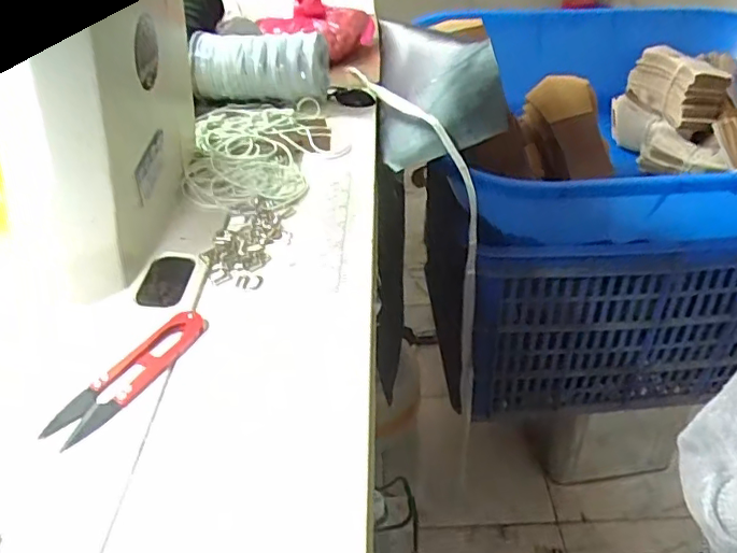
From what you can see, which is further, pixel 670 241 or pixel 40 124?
pixel 670 241

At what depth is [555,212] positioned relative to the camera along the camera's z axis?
61.6 cm

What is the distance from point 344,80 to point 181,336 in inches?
15.97

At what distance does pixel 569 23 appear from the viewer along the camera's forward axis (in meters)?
1.026

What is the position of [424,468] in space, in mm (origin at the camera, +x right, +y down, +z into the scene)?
(103, 354, 1149)

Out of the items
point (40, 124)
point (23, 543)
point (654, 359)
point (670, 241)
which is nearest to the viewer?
point (23, 543)

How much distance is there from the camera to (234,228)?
44.7 centimetres

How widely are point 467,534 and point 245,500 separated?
0.831m

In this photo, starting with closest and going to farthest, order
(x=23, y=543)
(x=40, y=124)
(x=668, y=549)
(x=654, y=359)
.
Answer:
1. (x=23, y=543)
2. (x=40, y=124)
3. (x=654, y=359)
4. (x=668, y=549)

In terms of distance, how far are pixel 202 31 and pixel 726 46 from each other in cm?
75.2

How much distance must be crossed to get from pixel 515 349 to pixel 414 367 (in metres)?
0.389

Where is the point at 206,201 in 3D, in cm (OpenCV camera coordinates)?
(-12.3, -5.6, 47.0)

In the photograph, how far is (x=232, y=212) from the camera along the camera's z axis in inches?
18.24

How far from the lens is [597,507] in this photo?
1097 millimetres

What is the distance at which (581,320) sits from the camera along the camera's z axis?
2.548 feet

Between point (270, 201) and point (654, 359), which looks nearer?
point (270, 201)

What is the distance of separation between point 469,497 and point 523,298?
564 millimetres

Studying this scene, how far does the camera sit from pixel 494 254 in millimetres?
696

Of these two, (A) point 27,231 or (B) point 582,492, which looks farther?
(B) point 582,492

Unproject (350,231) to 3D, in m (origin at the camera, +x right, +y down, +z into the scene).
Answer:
(-0.013, -0.032, 0.441)

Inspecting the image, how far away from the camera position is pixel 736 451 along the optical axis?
0.220 meters

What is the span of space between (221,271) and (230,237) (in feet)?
0.131

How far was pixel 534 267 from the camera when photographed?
0.707m
